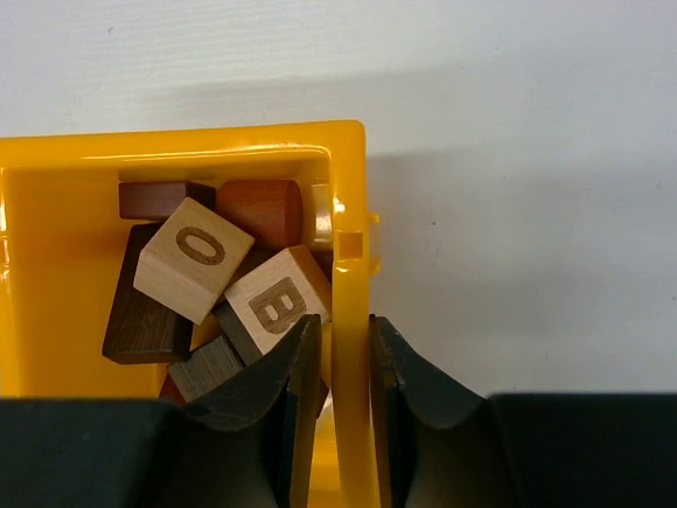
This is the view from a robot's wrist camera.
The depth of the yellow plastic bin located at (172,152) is 13.1 centimetres.
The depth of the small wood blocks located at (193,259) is 15.7 centimetres.
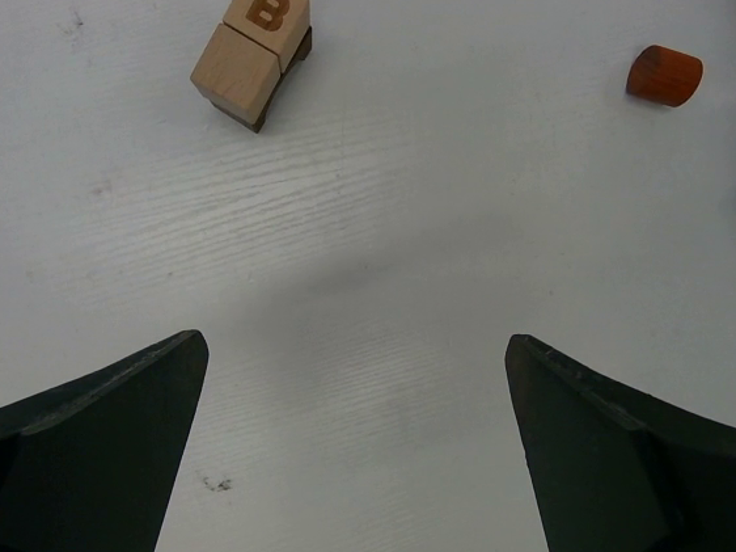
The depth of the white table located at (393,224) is 30.7 centimetres.
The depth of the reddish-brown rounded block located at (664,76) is 29.2 centimetres.
